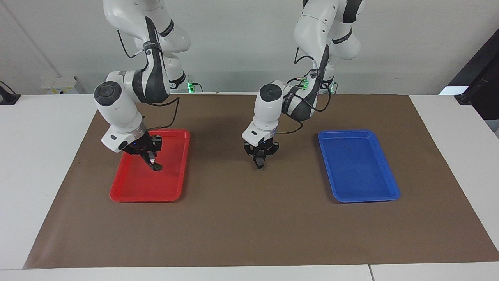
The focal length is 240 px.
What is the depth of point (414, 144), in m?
1.082
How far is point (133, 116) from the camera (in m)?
0.670
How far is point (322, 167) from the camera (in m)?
0.996
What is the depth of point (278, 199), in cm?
91.8
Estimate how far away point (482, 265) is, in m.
0.804
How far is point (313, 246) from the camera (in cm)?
82.2
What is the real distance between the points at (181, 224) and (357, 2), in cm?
96.4
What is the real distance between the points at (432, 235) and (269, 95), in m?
0.768
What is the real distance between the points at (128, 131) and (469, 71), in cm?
275.0
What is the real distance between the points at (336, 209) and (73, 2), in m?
1.836
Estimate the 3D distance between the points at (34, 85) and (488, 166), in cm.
291.0
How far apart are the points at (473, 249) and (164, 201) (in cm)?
110.5
